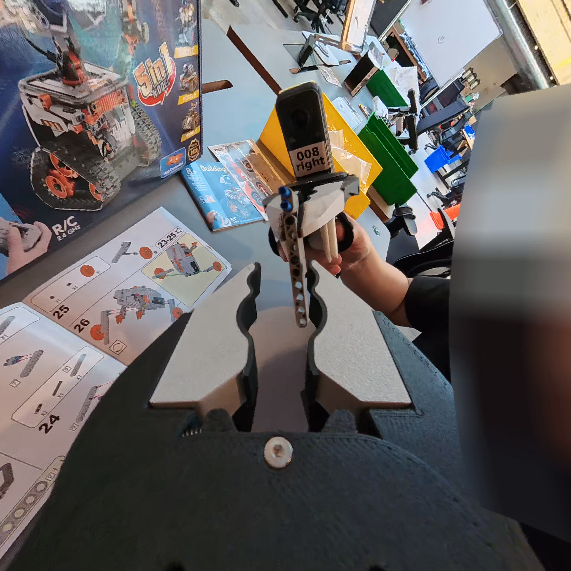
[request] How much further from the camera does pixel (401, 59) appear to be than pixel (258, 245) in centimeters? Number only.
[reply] 267.1
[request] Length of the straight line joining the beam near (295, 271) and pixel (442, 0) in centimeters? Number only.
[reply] 410.4
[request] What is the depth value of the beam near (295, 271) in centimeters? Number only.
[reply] 15.3
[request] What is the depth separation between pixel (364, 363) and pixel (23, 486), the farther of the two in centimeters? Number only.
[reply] 10.1
